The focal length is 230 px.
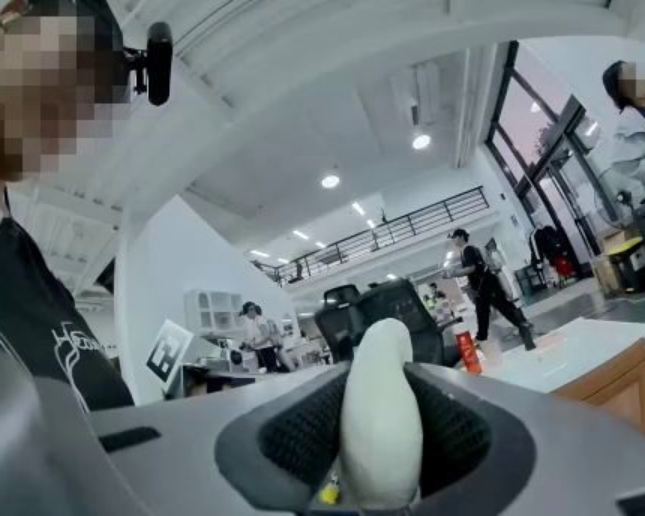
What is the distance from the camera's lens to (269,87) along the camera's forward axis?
145.0cm

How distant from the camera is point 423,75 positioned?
3684 millimetres

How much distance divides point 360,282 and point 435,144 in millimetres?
4754

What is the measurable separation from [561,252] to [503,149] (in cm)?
295.6

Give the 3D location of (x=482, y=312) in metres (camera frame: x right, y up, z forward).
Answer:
(1.939, -0.703, 2.301)

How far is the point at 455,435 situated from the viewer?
5.6 cm

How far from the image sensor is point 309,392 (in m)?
0.075

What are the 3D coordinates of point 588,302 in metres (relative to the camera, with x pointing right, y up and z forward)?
(3.252, -0.593, 1.580)

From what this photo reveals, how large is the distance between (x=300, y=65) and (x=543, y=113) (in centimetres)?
416.5

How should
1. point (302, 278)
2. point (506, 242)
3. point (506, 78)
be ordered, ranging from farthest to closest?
1. point (302, 278)
2. point (506, 242)
3. point (506, 78)

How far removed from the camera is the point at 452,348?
132.1cm

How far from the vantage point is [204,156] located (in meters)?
1.771

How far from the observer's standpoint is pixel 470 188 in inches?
222.78

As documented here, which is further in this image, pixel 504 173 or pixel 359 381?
pixel 504 173

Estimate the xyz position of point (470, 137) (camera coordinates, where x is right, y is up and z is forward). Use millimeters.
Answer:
(3837, 3358, 4820)

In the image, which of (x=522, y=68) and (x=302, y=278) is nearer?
(x=522, y=68)

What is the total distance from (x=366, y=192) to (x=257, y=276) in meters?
4.417

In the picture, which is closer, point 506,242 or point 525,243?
point 525,243

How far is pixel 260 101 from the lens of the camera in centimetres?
147.6

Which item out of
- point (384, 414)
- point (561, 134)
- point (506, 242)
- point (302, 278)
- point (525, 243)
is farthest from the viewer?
point (302, 278)

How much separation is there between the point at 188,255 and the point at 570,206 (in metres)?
6.600

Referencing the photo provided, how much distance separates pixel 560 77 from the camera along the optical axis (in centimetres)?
140.5

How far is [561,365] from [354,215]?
23.112ft
